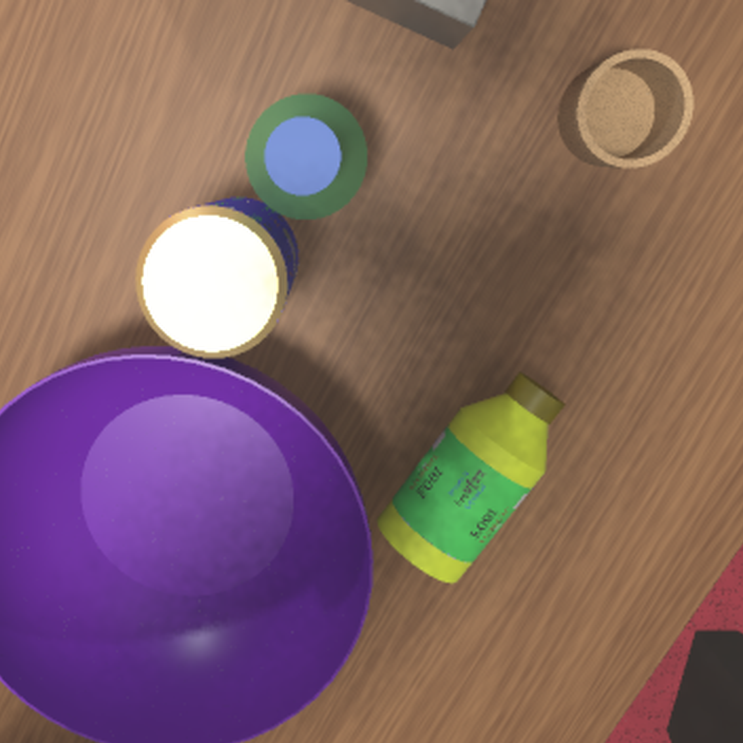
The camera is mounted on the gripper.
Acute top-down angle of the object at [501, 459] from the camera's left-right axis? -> Approximately 55°
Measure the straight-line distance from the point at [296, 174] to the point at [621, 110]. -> Approximately 22 centimeters
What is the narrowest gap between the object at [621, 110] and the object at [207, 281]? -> Approximately 15 centimeters
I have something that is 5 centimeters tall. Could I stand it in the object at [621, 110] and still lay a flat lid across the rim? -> No
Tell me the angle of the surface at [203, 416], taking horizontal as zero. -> Approximately 0°
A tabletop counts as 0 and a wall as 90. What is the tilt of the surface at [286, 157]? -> Approximately 0°
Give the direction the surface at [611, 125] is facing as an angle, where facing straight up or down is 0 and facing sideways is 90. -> Approximately 0°
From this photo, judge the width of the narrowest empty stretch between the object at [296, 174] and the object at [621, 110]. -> Approximately 11 centimeters
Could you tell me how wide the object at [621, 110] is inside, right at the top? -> Approximately 5 centimeters
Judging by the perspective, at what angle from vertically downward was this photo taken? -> Approximately 13°
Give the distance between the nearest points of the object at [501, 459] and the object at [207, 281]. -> Approximately 11 centimeters
